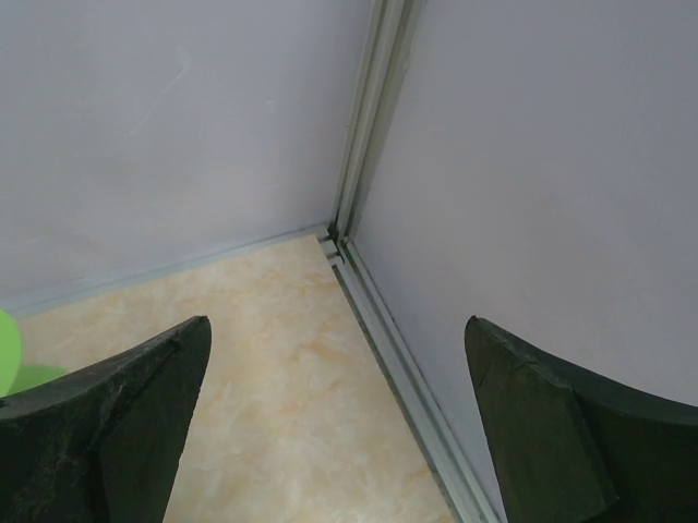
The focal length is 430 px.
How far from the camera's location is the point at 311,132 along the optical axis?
47.8 centimetres

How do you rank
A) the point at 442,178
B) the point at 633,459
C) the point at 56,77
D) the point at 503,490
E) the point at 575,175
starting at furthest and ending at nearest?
1. the point at 442,178
2. the point at 56,77
3. the point at 575,175
4. the point at 503,490
5. the point at 633,459

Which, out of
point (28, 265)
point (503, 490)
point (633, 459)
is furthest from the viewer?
point (28, 265)

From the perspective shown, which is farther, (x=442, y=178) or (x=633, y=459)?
(x=442, y=178)

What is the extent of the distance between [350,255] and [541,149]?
368 mm

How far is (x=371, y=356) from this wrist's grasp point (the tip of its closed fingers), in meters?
0.39

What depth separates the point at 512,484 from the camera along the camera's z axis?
0.362ft

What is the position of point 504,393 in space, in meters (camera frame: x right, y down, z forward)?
(0.042, 0.035, 0.114)

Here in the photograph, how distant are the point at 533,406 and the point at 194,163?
42.6 centimetres

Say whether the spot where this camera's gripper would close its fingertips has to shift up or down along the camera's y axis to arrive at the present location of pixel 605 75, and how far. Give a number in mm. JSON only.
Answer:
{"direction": "up", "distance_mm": 130}

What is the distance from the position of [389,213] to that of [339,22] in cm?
22.3

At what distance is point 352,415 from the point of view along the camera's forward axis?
0.49 metres

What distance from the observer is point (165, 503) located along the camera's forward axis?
0.367 ft

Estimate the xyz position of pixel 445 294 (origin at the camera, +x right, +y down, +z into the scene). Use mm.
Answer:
(106, 32, 467)

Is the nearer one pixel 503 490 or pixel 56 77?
pixel 503 490

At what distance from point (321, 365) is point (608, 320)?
1.038 ft

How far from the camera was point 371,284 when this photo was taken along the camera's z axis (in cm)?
61.7

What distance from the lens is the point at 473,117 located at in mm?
351

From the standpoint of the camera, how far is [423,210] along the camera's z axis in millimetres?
460

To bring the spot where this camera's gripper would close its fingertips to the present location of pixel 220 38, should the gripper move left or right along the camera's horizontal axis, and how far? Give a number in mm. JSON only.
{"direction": "left", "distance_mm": 101}

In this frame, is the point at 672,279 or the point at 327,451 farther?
the point at 327,451

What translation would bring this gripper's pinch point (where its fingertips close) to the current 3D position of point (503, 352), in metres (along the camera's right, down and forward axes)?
(0.045, 0.004, -0.034)

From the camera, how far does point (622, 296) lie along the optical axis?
0.28m

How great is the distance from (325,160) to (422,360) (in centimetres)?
28.3

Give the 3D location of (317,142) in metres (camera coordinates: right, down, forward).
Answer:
(-0.036, -0.143, 0.496)

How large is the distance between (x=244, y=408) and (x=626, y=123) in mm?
431

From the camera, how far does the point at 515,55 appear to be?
29.5 centimetres
